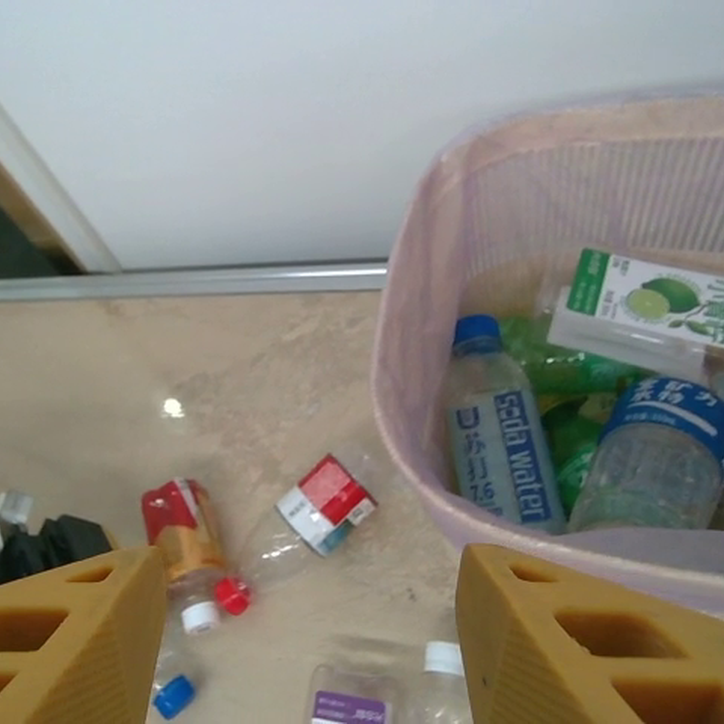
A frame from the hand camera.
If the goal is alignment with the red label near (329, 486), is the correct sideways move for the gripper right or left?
Right
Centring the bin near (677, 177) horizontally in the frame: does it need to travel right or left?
Left
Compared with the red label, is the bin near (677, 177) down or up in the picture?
Up
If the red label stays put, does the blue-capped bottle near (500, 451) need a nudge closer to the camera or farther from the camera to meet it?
Farther
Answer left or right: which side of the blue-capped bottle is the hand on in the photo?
Left
